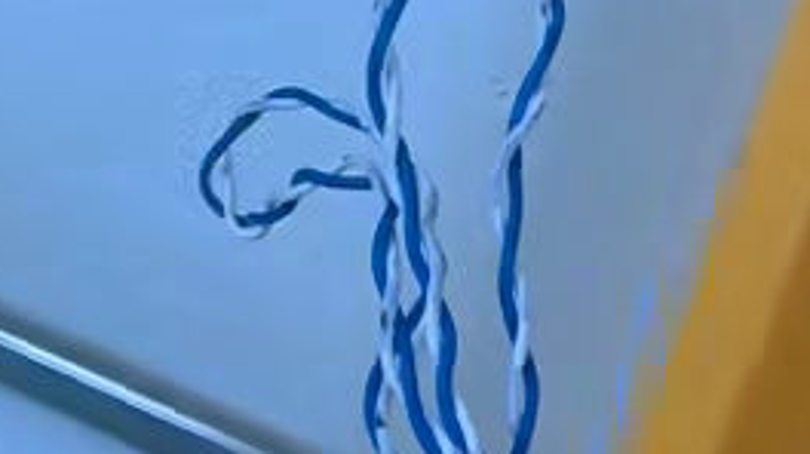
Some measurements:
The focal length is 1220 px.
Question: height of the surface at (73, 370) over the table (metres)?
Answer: It's 0.016 m up.

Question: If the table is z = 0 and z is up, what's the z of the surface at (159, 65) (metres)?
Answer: Its height is 0.000 m.

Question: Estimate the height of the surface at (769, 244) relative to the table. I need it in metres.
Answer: It's 0.067 m up.

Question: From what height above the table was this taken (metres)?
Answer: The camera is at 0.289 m.

